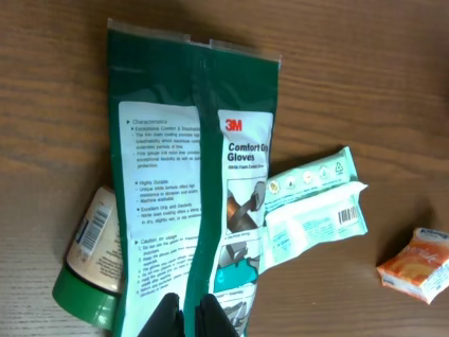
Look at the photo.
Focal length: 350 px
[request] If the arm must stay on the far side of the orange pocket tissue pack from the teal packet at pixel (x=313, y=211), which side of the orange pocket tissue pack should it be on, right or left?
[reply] right
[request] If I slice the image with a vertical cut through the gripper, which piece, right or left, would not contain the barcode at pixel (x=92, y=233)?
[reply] right
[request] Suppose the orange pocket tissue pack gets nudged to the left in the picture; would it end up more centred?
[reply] yes
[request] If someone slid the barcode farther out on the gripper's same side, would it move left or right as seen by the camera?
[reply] left
